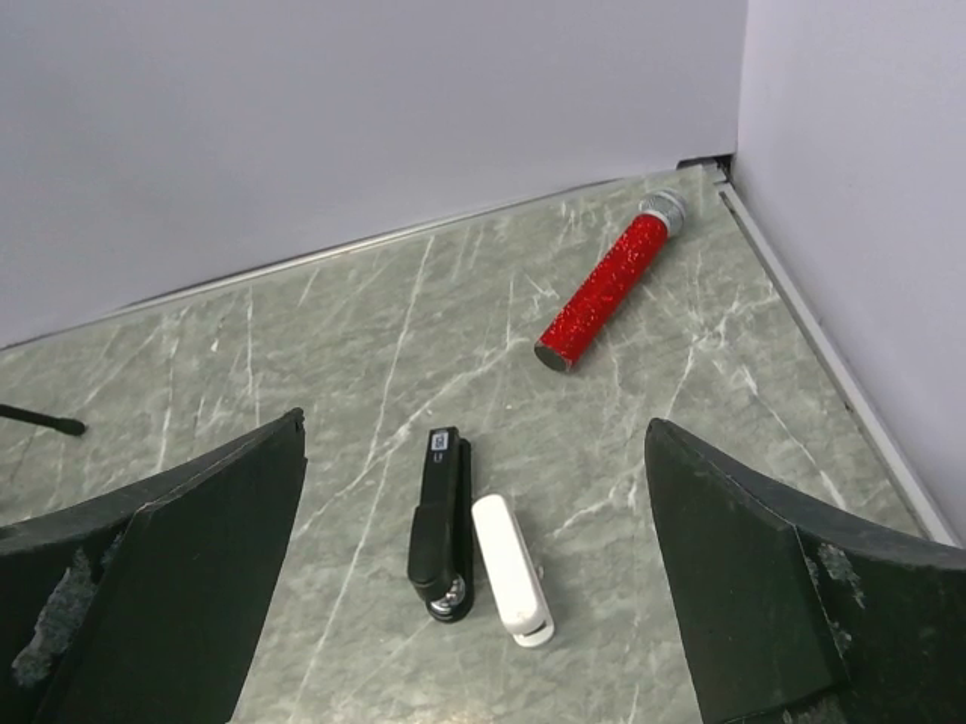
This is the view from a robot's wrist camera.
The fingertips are 32.1 cm off the tabletop.
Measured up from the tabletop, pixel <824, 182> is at 8.1 cm.
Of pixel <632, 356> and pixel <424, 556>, pixel <424, 556> is higher.
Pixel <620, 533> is 0.0 cm above the tabletop.
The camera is 44.5 cm above the tabletop.
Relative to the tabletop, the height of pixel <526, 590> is 4.9 cm.
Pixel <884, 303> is 4.9 cm above the tabletop.
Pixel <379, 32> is 22.5 cm above the tabletop.
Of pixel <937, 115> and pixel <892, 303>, pixel <892, 303> is lower.
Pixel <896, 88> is 19.2 cm above the tabletop.
